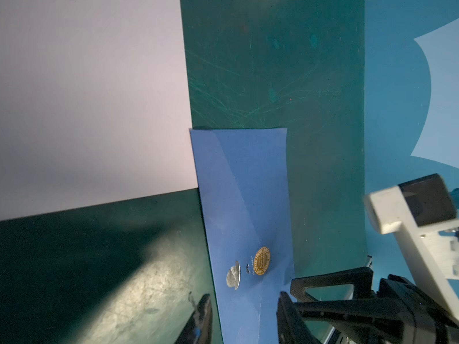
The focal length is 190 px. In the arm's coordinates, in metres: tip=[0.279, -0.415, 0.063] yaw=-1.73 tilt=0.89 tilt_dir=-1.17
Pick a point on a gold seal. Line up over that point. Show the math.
Gold seal: pixel (261, 263)
Going straight down, the gripper lands at: (190, 264)
Offset right in the picture ≈ 0.074 m
Offset up in the picture ≈ -0.021 m
Picture right, in the arm's axes = (cos(yaw), sin(yaw)) = (cos(-1.73), sin(-1.73)) = (-0.159, -0.987)
Picture up, in the arm's axes = (-sin(yaw), cos(yaw)) = (0.987, -0.159)
Move = offset right · picture right + offset up · picture up = 0.074 · (-0.159, -0.987) + (-0.021) · (0.987, -0.159) = (-0.032, -0.070) m
Target = tip + move = (0.279, -0.415) + (-0.032, -0.070) = (0.247, -0.485) m
Length of the move = √((-0.032)² + (-0.070)²) = 0.077 m
Already lined up (within 0.02 m)? 0.077 ≥ 0.02, so no
